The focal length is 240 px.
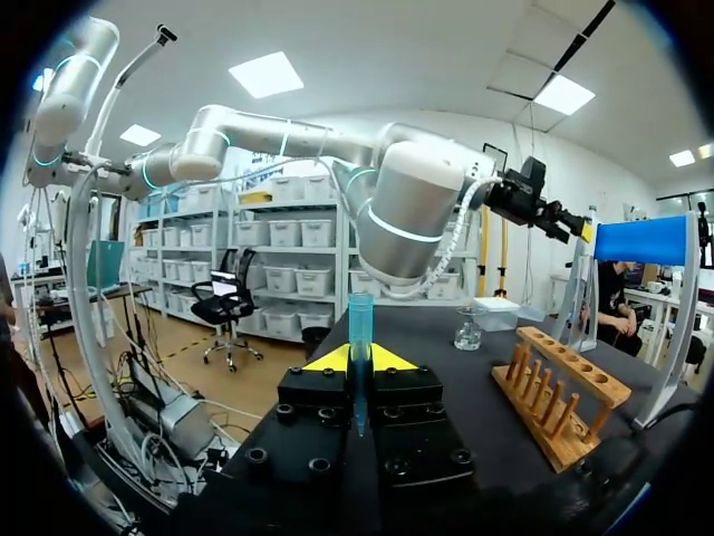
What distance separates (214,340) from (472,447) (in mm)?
2531

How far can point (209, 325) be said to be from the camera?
7.660 ft

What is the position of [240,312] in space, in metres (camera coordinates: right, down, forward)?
(-0.915, 0.388, 1.588)

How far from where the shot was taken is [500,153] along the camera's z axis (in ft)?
5.12

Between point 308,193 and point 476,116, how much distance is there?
2.22 metres

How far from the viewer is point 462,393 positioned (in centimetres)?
28.2

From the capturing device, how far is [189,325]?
2.24 metres

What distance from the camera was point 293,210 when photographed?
2332 millimetres

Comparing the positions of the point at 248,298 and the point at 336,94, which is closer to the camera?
the point at 248,298

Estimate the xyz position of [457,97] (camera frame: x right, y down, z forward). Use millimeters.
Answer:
(1047, -1766, 1946)

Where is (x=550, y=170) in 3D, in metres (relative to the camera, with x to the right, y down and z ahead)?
(2.433, -1.163, 2.129)

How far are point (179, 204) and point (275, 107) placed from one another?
1721 millimetres

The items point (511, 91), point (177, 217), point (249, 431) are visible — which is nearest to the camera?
point (249, 431)

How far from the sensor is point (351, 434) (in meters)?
0.21

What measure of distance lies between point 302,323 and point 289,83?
2.38m

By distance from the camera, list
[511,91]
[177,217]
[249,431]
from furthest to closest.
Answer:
[177,217] > [511,91] > [249,431]

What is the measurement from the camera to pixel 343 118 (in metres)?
2.44

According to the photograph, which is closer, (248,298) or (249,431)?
(249,431)

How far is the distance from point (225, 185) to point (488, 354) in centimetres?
276.2

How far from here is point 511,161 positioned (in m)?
2.21

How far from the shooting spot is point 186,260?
242.5cm

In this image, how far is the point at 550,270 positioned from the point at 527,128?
6.041ft

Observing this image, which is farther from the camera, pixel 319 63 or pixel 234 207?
pixel 234 207
